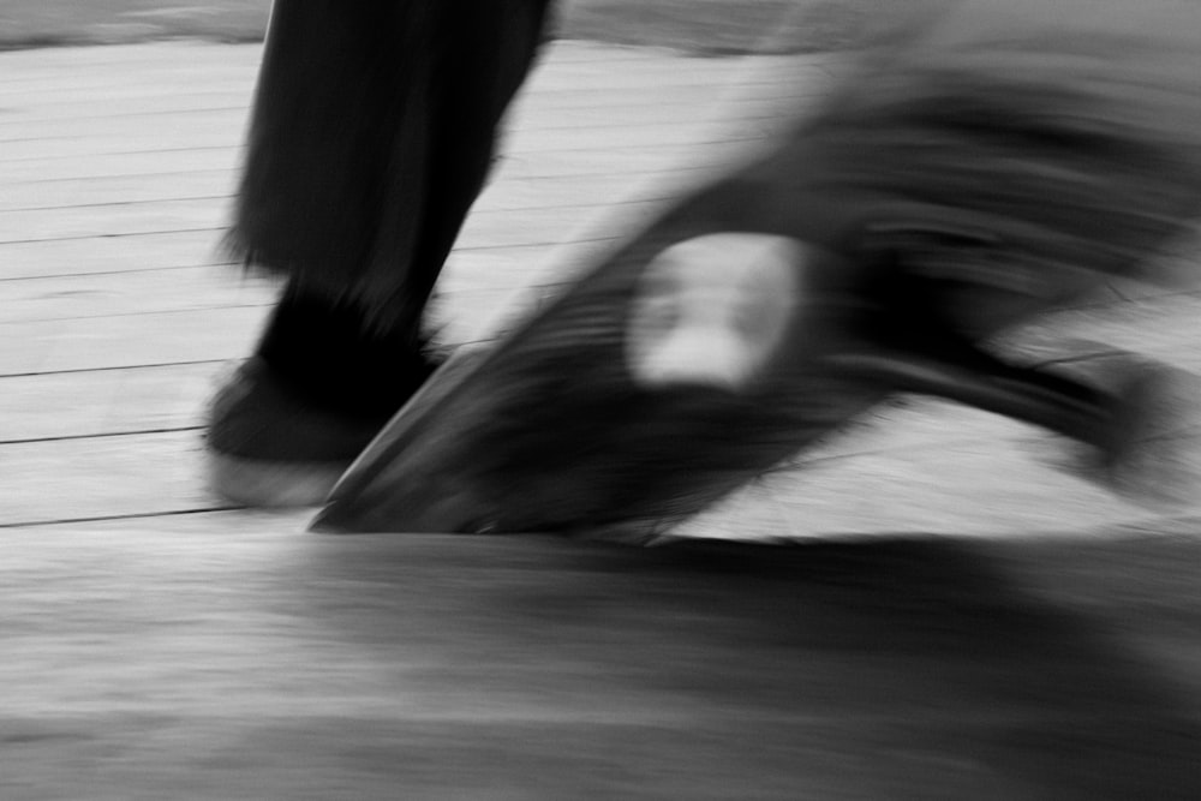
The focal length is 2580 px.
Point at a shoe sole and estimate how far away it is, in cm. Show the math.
Position in the image: (272, 480)
Edges: (208, 477), (336, 483)
Apparent size = sqrt((336 - 208)^2 + (483 - 477)^2) = 128 px
Real size: about 10.8 cm
Depth = focal length * real size / apparent size = 2580 * 10.8 / 128 = 217.7 cm
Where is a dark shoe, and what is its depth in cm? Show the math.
Position in the image: (278, 442)
Edges: (210, 430), (357, 454)
Apparent size = sqrt((357 - 210)^2 + (454 - 430)^2) = 149 px
Real size: about 12.7 cm
Depth = focal length * real size / apparent size = 2580 * 12.7 / 149 = 219.9 cm
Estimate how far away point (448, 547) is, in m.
1.116
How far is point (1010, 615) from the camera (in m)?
1.078
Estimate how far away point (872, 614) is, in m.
1.076
